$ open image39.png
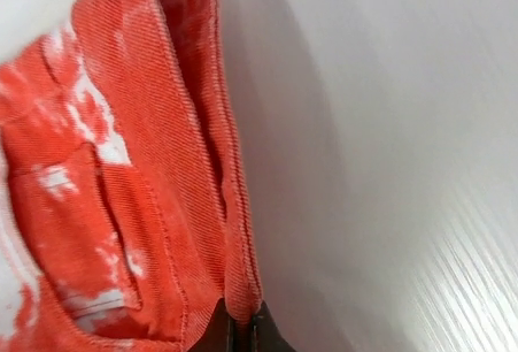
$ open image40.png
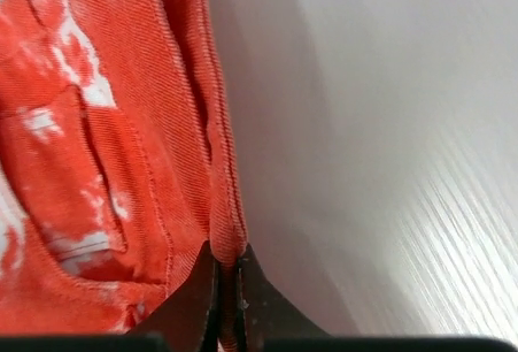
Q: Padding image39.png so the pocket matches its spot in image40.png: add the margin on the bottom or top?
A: Bottom.
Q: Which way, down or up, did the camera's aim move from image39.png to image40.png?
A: Down.
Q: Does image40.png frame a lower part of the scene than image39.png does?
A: Yes.
